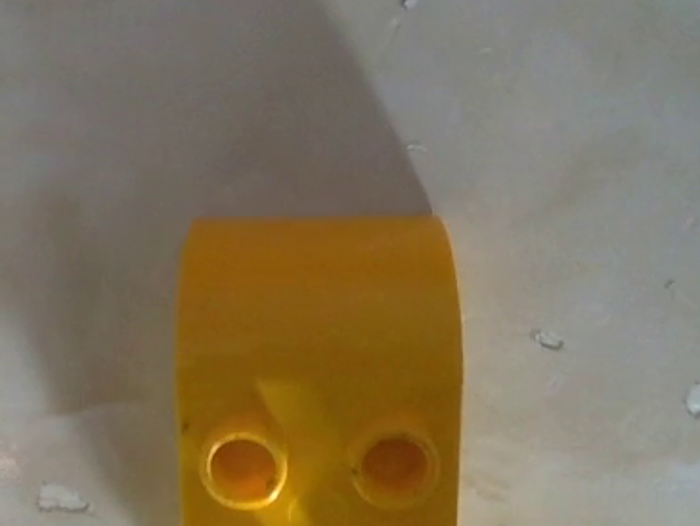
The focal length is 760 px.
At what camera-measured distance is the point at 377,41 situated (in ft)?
0.309

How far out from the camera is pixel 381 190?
9.7 cm

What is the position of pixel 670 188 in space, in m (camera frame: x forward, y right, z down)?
(0.100, 0.040, -0.009)

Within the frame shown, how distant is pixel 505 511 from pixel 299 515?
3.7cm

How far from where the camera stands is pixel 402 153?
97 millimetres

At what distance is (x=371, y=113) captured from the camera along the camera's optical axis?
9.6cm

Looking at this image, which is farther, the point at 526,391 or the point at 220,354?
the point at 526,391

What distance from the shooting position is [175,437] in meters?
0.102

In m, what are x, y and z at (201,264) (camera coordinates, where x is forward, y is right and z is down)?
(0.085, -0.017, 0.000)

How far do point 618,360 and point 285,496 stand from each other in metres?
0.049

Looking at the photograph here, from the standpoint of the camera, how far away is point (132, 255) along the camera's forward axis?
9.7cm

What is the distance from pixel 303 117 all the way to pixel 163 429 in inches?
1.81

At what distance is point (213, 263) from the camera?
86 mm

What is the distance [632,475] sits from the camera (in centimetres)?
10.7

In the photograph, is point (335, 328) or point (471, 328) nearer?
point (335, 328)

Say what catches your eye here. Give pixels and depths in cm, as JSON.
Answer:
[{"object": "yellow brick", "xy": [314, 408], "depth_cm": 8.0}]

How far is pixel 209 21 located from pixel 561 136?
0.150 feet
